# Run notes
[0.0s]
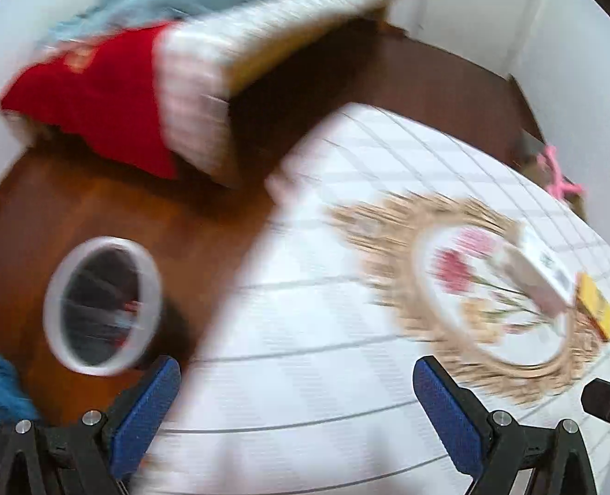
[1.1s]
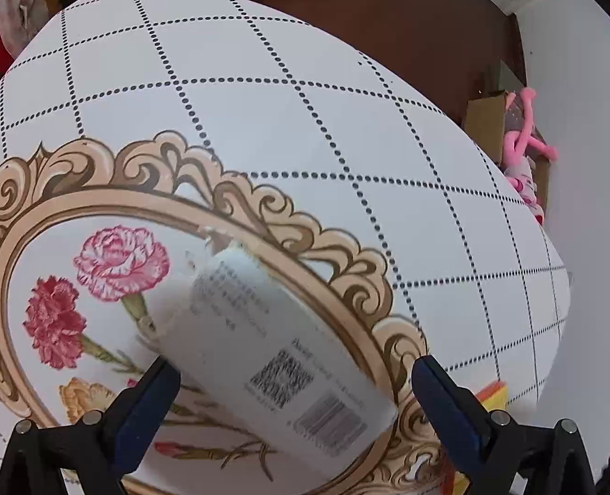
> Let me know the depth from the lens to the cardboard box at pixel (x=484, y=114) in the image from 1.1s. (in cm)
About 62.8 cm
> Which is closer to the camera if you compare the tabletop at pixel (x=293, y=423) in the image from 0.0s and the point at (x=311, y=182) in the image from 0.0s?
The tabletop at pixel (x=293, y=423) in the image from 0.0s
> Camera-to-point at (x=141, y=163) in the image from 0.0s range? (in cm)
About 73.6 cm
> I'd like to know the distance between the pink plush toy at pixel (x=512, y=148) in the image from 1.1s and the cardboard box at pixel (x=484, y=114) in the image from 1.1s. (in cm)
About 13.9 cm
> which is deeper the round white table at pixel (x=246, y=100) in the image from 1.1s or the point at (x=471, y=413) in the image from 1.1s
The round white table at pixel (x=246, y=100) in the image from 1.1s
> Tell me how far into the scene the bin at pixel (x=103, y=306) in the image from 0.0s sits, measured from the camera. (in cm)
About 49.4 cm
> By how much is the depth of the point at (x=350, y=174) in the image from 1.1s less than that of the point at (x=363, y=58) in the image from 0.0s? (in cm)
124.8 cm
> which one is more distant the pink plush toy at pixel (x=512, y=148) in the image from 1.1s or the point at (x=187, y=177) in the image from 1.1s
The pink plush toy at pixel (x=512, y=148) in the image from 1.1s
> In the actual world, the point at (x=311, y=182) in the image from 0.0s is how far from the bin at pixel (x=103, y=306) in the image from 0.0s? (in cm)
About 52.4 cm
